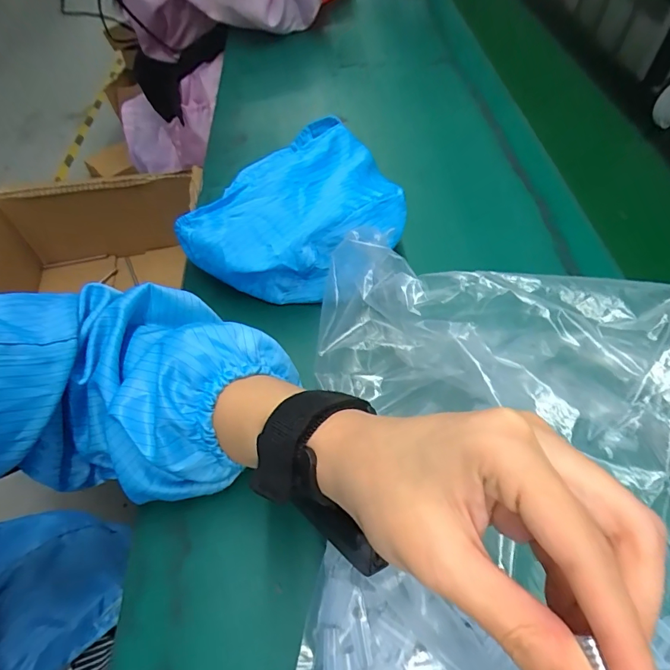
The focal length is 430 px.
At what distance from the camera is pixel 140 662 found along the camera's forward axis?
0.746 ft

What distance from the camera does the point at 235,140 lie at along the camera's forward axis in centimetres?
52.6

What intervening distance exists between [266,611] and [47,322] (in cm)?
20.3

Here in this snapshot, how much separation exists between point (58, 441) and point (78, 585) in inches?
7.89

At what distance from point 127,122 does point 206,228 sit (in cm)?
105.7

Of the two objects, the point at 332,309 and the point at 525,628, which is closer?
the point at 525,628

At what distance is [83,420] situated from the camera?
0.253m

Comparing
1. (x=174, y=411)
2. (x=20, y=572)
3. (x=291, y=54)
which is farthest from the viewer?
(x=291, y=54)

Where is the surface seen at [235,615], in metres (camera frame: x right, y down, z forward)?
(-0.056, 0.158, 0.242)

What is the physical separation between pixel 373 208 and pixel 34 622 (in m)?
0.408

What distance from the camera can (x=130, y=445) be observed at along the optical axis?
0.755 ft

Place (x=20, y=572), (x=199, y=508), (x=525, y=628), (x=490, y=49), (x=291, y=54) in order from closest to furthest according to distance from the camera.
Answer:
(x=525, y=628)
(x=199, y=508)
(x=20, y=572)
(x=291, y=54)
(x=490, y=49)

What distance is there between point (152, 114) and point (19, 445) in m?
1.014

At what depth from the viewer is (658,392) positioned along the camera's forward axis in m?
0.196

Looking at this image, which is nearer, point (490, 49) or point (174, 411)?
point (174, 411)

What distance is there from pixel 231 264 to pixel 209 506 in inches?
6.91

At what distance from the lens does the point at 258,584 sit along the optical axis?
0.820ft

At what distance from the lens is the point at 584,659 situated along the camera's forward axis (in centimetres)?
11.7

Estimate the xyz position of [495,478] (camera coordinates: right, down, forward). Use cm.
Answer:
(4.9, 4.4, 13.2)

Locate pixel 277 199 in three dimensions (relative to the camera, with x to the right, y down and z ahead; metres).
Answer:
(-0.048, -0.113, 0.359)

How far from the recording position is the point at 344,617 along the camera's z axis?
0.223 meters

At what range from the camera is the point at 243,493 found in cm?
27.1

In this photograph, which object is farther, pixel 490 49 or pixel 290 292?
pixel 490 49
